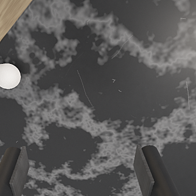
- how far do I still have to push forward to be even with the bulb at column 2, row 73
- Around 0.104 metres
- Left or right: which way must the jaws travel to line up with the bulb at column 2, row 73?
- Left
